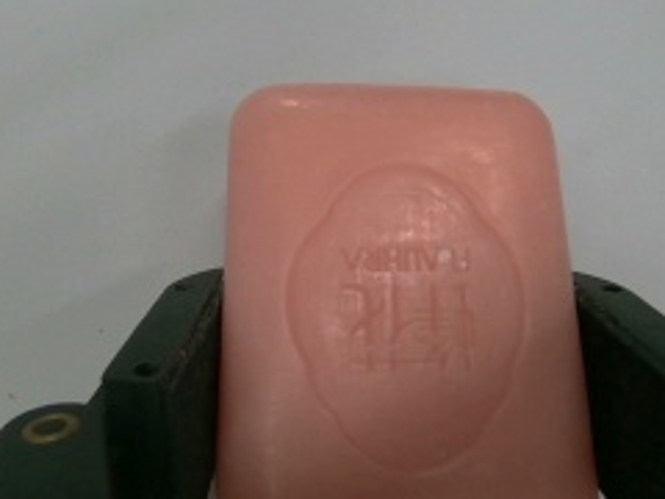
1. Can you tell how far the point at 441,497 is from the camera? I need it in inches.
2.9in
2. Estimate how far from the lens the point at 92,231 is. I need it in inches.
4.5in
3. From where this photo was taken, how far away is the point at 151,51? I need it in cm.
12.9cm
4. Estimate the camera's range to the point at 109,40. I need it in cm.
12.9cm
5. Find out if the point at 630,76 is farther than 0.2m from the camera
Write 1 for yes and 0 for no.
0
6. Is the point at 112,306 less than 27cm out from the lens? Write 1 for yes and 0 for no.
1
